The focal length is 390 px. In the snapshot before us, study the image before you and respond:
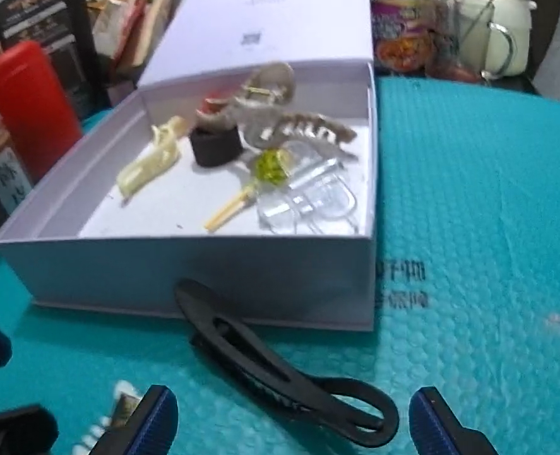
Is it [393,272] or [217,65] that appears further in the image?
[217,65]

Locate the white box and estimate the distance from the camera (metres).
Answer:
(112, 274), 0.186 metres

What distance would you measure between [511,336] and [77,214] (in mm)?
298

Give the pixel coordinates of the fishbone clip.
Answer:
(107, 421)

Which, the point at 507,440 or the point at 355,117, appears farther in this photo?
the point at 355,117

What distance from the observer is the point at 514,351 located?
0.152 metres

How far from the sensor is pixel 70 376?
17.9 cm

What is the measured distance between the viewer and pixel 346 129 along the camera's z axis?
276 mm

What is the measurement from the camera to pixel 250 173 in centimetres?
29.2

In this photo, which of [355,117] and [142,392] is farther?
[355,117]

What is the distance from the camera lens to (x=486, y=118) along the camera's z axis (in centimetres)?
31.1

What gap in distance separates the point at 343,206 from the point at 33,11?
451 millimetres

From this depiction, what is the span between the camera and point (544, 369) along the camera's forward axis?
0.141 m

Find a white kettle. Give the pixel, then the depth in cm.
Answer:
(492, 14), 33.8 cm

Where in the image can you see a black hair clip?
[283, 380]

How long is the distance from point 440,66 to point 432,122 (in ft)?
0.432

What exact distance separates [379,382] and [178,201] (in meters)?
0.193

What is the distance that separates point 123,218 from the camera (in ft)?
0.915

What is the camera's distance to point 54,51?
0.391 metres

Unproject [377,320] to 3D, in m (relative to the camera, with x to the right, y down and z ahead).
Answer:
(0.047, 0.044, 0.179)

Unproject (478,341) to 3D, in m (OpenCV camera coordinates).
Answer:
(0.094, 0.051, 0.160)
